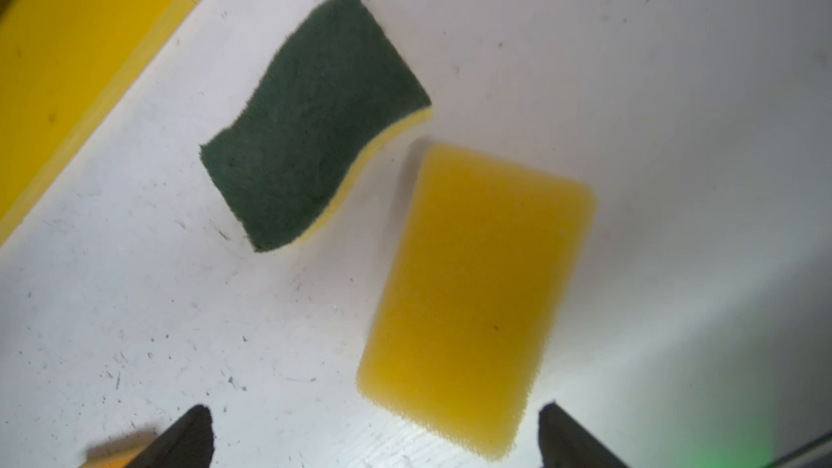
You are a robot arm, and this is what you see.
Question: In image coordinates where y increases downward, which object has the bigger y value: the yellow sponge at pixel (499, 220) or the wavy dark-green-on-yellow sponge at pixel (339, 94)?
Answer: the yellow sponge

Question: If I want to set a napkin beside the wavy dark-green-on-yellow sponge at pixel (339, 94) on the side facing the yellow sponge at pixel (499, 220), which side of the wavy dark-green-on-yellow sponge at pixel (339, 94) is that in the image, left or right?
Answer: right

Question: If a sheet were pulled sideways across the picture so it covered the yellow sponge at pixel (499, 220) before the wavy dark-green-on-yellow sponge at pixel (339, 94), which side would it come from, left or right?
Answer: right

